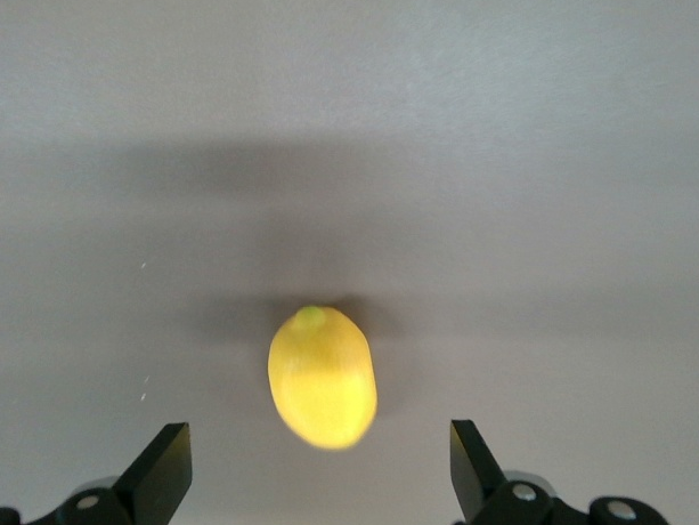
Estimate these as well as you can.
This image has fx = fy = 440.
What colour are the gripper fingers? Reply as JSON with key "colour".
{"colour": "black"}
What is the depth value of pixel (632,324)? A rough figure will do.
276 millimeters
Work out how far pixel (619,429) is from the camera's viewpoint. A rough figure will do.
299 millimeters
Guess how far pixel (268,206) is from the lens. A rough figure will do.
263 millimeters
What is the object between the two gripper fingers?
A lemon
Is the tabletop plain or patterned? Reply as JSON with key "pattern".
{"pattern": "plain"}
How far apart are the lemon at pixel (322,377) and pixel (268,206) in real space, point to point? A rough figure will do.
104 millimeters
